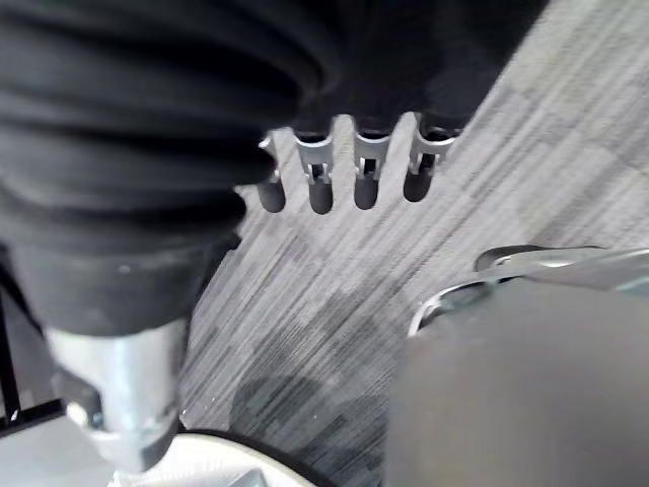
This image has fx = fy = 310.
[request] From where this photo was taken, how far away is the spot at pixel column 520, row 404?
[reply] 6in.
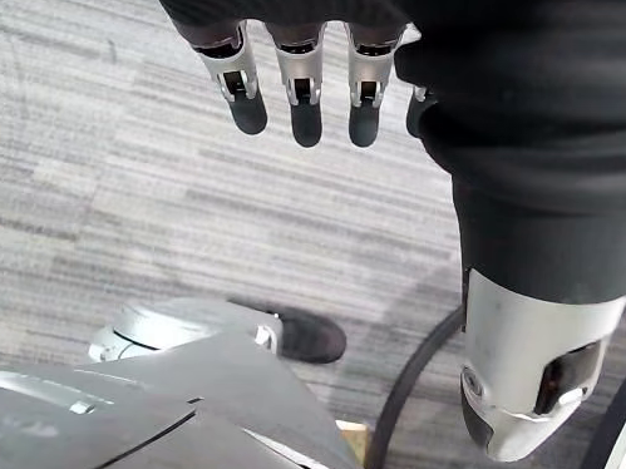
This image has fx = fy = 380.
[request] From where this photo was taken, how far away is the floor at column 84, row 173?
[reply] 22in.
